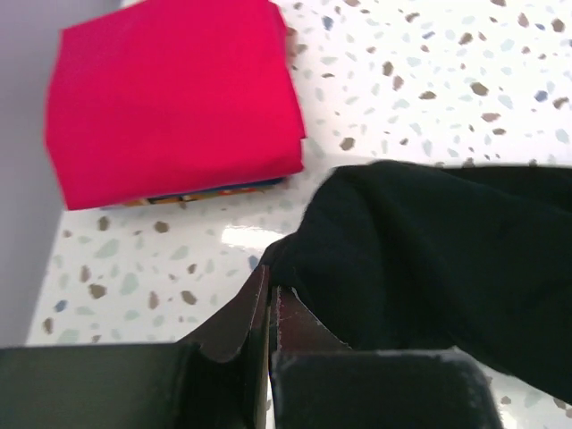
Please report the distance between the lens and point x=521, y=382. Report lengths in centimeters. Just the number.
35.2
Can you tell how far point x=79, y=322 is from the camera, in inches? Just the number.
16.1
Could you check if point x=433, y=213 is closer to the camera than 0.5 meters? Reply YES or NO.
YES
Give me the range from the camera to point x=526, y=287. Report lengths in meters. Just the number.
0.287
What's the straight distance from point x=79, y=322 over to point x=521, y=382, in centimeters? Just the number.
49.2
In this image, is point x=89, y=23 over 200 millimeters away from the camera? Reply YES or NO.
YES
